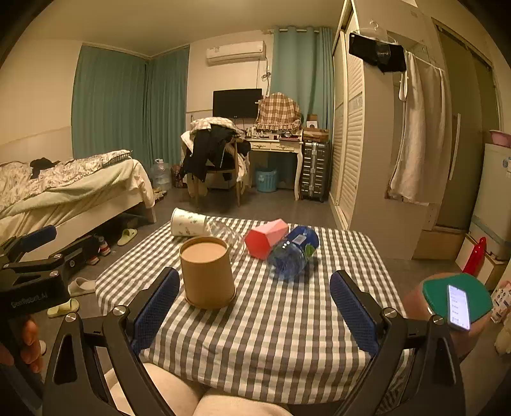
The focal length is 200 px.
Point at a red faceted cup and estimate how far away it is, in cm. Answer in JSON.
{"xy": [266, 238], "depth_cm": 36.7}
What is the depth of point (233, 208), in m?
2.015
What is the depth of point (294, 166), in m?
2.457
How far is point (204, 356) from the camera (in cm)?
19.7
